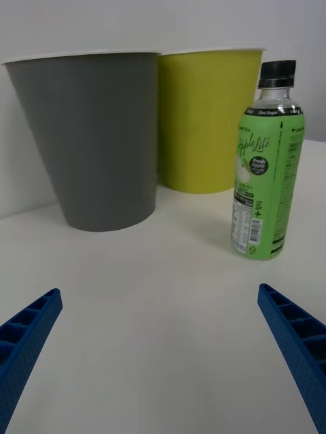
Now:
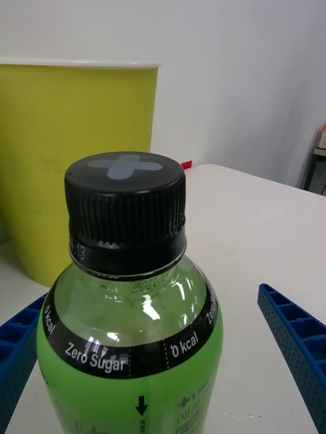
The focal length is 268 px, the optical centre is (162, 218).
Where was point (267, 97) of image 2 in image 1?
out of view
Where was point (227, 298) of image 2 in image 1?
[305, 199]
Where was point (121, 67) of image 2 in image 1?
[248, 48]
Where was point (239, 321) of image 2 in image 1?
[313, 208]
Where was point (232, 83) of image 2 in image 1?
[313, 65]
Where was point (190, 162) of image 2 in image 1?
hidden
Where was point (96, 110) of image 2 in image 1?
[232, 72]
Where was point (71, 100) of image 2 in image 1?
[222, 66]
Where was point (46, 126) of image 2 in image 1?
[208, 81]
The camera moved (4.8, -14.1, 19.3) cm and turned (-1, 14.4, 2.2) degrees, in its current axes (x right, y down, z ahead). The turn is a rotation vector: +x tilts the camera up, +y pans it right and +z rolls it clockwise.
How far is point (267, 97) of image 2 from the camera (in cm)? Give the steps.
Same point in image 1: out of view, so can't triangulate
Depth ≈ 78.4 cm
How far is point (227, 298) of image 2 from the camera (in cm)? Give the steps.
Same point in image 1: (305, 199)
Lens distortion: small
Without the rotation = (305, 199) rotated by (1, -14.4, -2.2) degrees = (227, 192)
Disparity in y = 192 - 298 = -106 px
Pixels from centre = 192 - 218 = -26 px
Depth = (focal length * move down - pixels from centre * move ahead) / disparity = (268 * (-14.1) - (-26) * 19.3) / (-106) = (-3778.8 - (-501.8)) / (-106) = -3277 / (-106) = 30.9 cm
